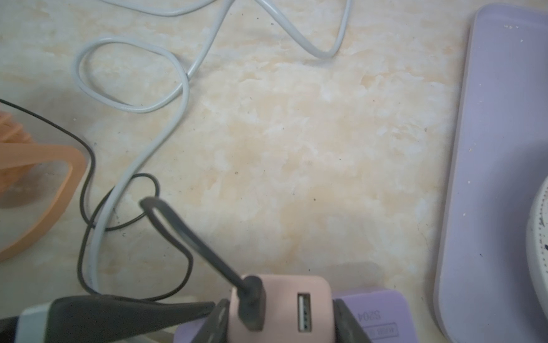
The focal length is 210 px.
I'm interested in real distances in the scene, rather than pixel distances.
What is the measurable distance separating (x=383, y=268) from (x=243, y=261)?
116mm

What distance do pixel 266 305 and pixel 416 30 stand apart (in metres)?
0.34

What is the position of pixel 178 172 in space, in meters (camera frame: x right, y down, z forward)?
(-0.092, 0.001, 0.208)

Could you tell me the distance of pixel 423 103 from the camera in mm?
225

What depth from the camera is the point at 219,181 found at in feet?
0.66

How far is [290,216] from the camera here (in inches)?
7.38

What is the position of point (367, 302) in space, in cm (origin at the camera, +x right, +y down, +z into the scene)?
(6.0, 7.8, 13.0)

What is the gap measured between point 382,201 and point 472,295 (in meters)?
0.09

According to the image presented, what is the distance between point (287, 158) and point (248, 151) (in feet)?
0.13

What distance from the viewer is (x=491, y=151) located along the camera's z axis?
0.20m

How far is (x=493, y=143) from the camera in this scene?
202mm

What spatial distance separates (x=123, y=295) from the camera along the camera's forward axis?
17.0cm

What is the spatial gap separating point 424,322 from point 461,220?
8.6cm

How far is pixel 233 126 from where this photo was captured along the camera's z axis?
224 millimetres

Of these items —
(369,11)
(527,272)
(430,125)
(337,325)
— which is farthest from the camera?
(369,11)

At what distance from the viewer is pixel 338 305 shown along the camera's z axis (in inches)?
3.23

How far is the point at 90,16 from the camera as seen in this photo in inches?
11.75

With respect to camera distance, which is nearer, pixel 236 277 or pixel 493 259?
pixel 236 277

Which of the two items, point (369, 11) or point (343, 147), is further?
point (369, 11)

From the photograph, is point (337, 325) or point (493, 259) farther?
point (493, 259)

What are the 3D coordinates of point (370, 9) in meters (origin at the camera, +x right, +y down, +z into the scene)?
(0.131, -0.203, 0.286)

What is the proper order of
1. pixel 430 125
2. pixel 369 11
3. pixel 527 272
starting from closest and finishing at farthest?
pixel 527 272, pixel 430 125, pixel 369 11

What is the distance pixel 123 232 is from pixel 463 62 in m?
0.40
